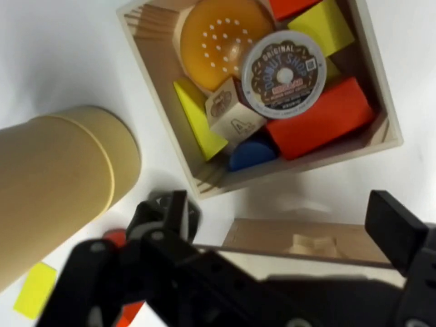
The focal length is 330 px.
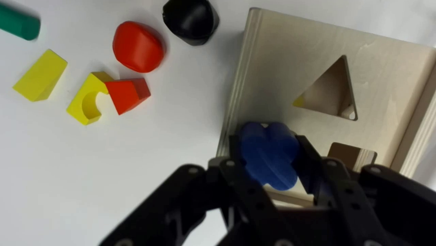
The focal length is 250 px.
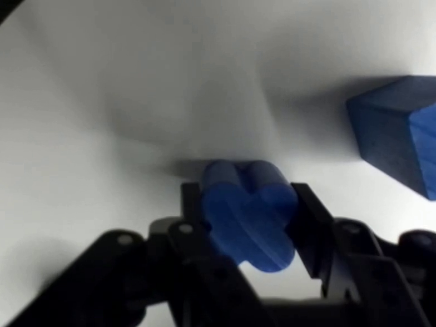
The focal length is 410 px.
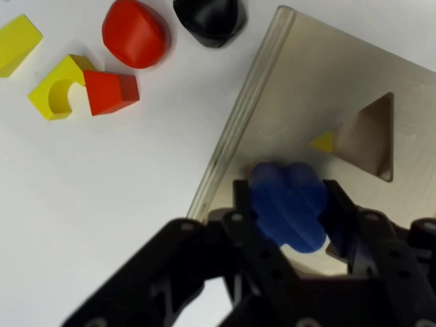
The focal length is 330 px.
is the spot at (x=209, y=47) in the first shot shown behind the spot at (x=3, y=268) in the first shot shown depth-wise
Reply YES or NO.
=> YES
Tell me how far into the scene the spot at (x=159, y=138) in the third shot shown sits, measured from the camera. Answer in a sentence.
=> Along the camera's viewing axis, the spot at (x=159, y=138) in the third shot shown is 0.195 meters out.
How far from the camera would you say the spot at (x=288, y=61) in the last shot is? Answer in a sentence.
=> The spot at (x=288, y=61) in the last shot lies at roughly 0.176 meters from the camera.
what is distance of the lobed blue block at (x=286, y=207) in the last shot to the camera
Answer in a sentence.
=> From the lens, the lobed blue block at (x=286, y=207) in the last shot is about 0.155 meters away.
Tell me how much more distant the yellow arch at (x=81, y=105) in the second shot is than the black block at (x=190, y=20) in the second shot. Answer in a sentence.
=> The difference in camera distance, the yellow arch at (x=81, y=105) in the second shot minus the black block at (x=190, y=20) in the second shot, is 0.049 meters.
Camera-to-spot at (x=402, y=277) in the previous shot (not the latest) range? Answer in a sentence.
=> From the lens, the spot at (x=402, y=277) in the previous shot (not the latest) is about 0.102 meters away.
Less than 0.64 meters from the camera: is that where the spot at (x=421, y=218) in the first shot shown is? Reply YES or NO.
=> YES
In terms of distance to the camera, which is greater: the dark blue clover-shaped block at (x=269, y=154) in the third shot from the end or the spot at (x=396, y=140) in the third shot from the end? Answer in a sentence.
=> Of the dark blue clover-shaped block at (x=269, y=154) in the third shot from the end and the spot at (x=396, y=140) in the third shot from the end, the one with the larger depth is the spot at (x=396, y=140) in the third shot from the end.
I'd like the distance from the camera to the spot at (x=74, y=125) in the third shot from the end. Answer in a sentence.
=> The camera is separated from the spot at (x=74, y=125) in the third shot from the end by 0.346 meters.
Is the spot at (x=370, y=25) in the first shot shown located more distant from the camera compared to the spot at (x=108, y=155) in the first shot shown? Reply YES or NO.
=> NO
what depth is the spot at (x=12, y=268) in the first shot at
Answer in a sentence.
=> The camera depth at the spot at (x=12, y=268) in the first shot is 0.178 meters.
